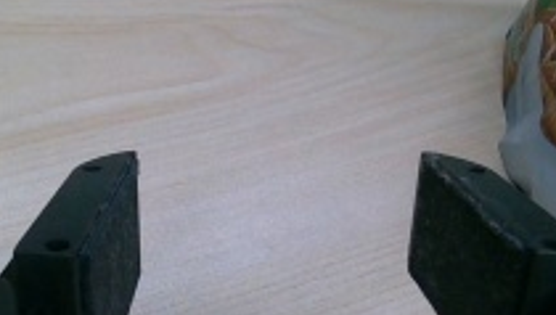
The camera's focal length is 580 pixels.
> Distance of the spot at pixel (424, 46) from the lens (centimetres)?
Around 21.9 centimetres.
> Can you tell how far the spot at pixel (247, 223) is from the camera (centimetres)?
Close to 15.5 centimetres.
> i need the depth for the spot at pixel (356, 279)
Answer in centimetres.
15.3 centimetres or so.
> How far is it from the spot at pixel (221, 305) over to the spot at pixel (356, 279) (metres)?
Around 0.037 metres.
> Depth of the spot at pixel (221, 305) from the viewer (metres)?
Its depth is about 0.139 metres.
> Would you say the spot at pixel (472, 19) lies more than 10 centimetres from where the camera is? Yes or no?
Yes
